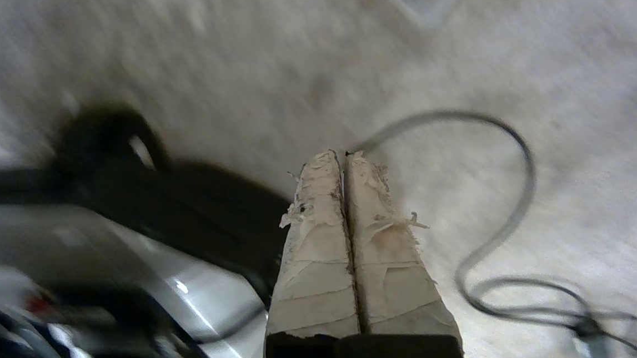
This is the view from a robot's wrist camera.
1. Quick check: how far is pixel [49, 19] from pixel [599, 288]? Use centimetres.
Approx. 94.9 centimetres.
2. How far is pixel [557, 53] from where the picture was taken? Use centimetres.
Approx. 41.7 centimetres.
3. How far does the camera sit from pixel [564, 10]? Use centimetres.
Approx. 39.3 centimetres.
